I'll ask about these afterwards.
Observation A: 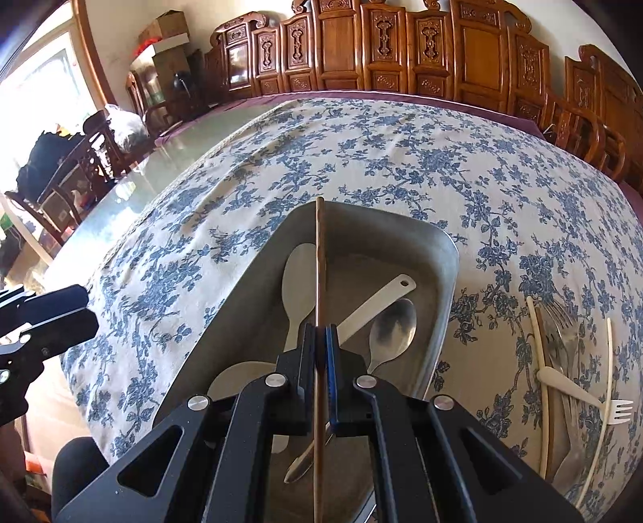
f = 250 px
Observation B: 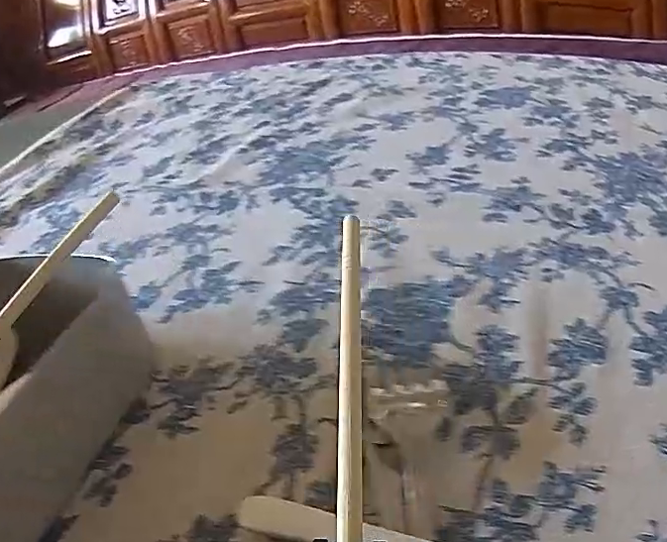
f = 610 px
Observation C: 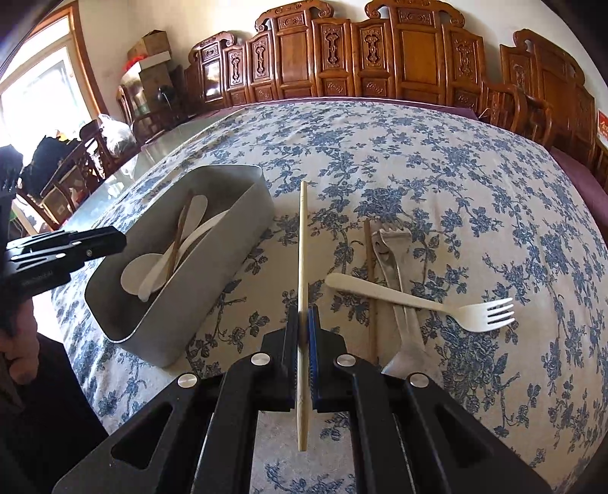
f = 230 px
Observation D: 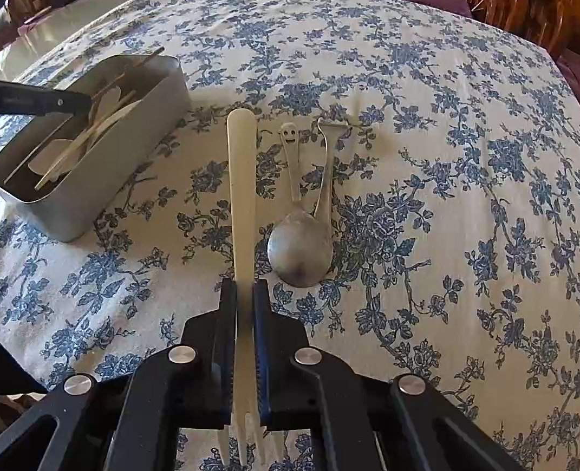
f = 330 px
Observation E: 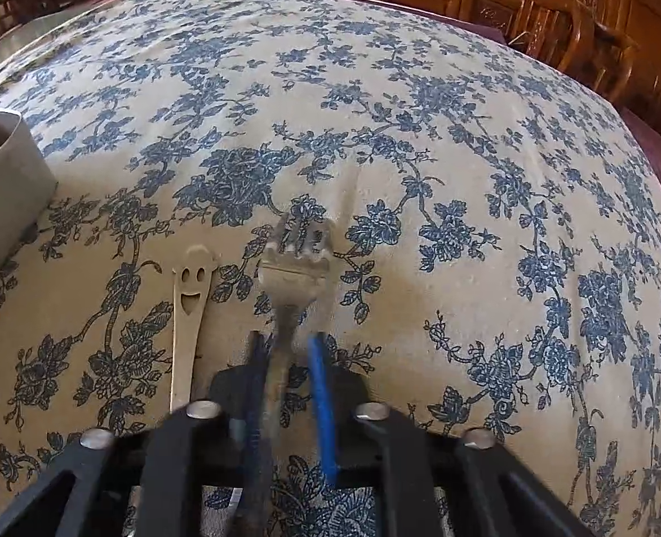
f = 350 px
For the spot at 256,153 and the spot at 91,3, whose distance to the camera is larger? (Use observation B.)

That would be the spot at 91,3.

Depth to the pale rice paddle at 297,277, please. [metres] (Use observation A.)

0.186 m, roughly.

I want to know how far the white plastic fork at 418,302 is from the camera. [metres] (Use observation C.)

Roughly 0.155 m from the viewpoint.

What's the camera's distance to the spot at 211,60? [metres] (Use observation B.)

The depth is 1.411 m.

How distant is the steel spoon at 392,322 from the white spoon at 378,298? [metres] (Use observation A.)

Roughly 0.022 m in a straight line.

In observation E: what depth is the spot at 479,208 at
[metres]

The camera is 0.188 m from the spot at 479,208.

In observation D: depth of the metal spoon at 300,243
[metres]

It's roughly 0.221 m from the lens.

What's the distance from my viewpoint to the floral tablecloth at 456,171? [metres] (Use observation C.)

It's 0.257 m away.

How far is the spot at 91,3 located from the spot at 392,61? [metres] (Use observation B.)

Around 1.355 m, point to point.

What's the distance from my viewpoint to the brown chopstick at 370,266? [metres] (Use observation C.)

Approximately 0.188 m.

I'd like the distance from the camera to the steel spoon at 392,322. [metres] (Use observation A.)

It's about 0.165 m away.

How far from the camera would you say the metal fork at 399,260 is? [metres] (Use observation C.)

Close to 0.186 m.

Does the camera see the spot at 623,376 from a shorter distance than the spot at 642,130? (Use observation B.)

yep

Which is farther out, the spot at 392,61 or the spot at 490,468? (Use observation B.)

The spot at 392,61 is the farther one.

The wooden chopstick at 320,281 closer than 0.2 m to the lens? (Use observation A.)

yep

